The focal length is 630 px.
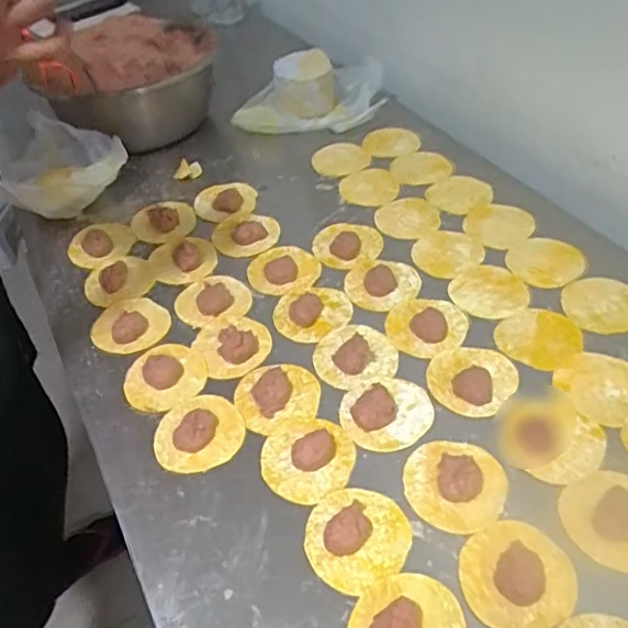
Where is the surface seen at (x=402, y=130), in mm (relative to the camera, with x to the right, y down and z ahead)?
(127, -265, 904)

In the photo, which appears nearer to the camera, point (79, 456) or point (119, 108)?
point (119, 108)

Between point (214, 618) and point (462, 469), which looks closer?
point (214, 618)

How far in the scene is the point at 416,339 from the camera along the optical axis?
25.03 inches

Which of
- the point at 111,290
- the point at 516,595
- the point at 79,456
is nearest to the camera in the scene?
the point at 516,595

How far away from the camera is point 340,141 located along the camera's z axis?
91.3 cm

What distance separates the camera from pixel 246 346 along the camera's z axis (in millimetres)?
635

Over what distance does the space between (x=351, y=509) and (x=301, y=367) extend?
0.169m

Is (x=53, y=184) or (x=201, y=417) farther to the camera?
(x=53, y=184)

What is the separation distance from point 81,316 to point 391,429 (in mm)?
360

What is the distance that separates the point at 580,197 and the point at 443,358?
1.046 ft

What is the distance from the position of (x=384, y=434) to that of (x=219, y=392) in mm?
166

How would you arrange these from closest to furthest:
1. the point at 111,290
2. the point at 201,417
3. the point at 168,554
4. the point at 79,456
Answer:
the point at 168,554 < the point at 201,417 < the point at 111,290 < the point at 79,456

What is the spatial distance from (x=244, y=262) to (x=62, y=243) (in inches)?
9.33

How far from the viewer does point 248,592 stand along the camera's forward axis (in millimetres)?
474

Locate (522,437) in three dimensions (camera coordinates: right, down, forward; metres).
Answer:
(0.180, 0.107, 0.543)

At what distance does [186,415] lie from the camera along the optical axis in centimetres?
58.2

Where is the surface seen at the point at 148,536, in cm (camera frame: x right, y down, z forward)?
(-13.5, 18.1, 51.2)

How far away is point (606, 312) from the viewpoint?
2.109 ft

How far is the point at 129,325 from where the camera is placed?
0.666 metres

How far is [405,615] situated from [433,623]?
26mm

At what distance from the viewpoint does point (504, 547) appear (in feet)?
1.565

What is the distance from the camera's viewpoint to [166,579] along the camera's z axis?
1.596ft
